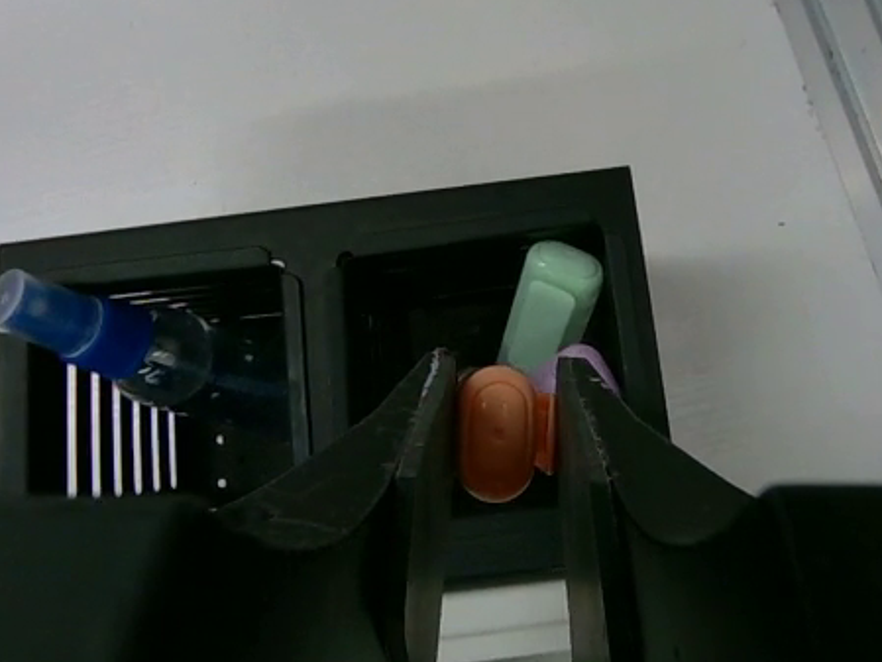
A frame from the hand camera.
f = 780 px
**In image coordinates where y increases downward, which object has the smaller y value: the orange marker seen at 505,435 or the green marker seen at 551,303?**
The green marker

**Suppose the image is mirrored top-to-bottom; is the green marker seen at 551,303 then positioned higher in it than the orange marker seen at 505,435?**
No

